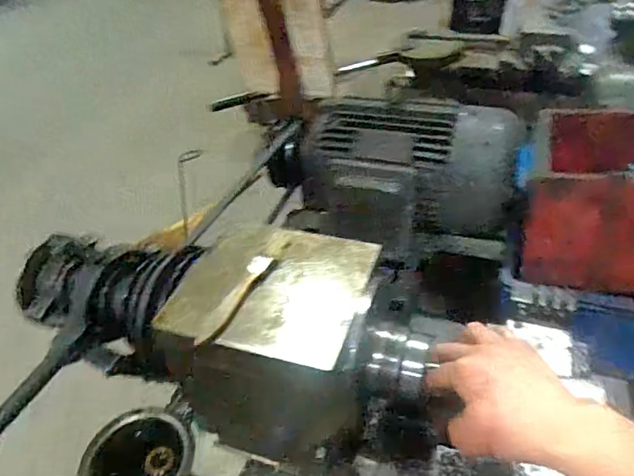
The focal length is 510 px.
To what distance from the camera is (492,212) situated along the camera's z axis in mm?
684

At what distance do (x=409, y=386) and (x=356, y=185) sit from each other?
334 mm

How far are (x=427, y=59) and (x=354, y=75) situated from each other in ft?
0.628

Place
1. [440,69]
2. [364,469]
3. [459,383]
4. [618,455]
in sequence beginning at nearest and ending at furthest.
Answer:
[618,455] → [459,383] → [364,469] → [440,69]

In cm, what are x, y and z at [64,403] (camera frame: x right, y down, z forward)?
(-65.6, 43.1, 132.6)

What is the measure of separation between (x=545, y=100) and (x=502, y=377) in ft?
3.367

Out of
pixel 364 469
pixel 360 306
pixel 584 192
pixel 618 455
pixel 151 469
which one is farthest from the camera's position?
pixel 151 469

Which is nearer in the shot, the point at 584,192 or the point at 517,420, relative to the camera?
the point at 517,420

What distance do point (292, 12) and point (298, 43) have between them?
5.8cm

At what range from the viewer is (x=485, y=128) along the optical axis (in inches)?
27.22

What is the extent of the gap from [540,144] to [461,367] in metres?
0.423

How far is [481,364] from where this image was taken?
14.57 inches

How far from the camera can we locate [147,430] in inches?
26.16

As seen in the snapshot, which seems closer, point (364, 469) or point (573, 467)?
point (573, 467)

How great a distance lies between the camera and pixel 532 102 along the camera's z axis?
1.200 meters

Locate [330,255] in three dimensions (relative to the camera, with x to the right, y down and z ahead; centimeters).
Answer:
(1.4, 1.8, 50.1)

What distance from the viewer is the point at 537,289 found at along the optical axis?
1.944ft

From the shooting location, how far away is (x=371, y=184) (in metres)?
0.713

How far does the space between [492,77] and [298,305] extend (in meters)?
1.016

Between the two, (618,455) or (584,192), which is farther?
(584,192)

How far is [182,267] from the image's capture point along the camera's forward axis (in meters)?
0.521

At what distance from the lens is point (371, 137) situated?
0.721 meters

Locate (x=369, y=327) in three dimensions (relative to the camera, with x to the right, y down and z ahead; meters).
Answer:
(0.049, 0.084, 0.475)
